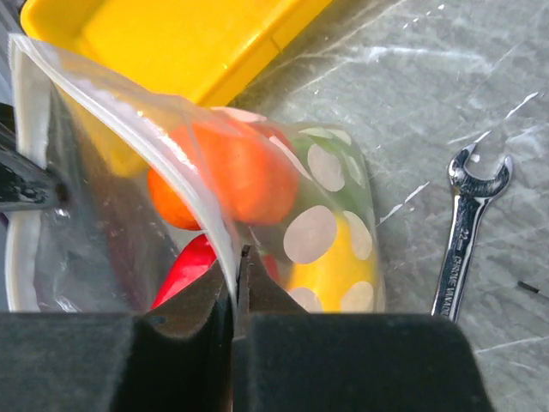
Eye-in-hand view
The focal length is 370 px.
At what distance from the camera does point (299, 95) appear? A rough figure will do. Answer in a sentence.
I'd say 35 cm.

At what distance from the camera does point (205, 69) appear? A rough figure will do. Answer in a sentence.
I'd say 38 cm.

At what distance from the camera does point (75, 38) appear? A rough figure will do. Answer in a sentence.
I'd say 44 cm.

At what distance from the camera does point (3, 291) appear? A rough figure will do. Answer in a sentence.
I'd say 46 cm.

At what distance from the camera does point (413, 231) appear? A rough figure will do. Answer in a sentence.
I'd say 31 cm.

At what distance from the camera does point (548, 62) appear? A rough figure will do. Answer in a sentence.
I'd say 28 cm.

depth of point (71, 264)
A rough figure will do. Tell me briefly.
About 18 cm.

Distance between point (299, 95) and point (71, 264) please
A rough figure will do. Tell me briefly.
Best guess: 24 cm.

